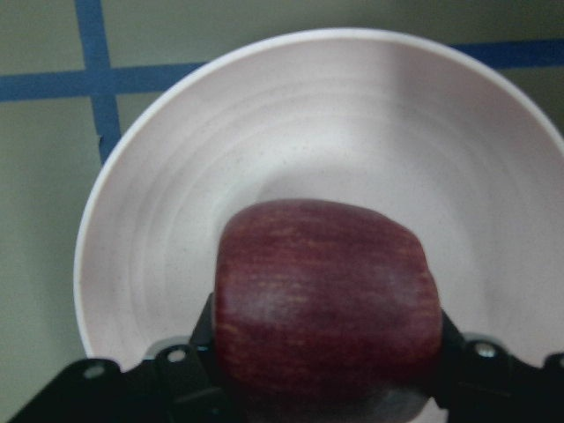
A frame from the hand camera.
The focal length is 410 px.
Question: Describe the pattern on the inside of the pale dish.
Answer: It has faint concentric rings.

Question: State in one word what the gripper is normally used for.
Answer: Grasping

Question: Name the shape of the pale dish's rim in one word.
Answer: Round

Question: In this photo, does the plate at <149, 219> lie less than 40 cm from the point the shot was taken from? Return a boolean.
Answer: True

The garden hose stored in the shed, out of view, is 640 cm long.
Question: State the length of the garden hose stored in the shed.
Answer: The garden hose is 640 cm long.

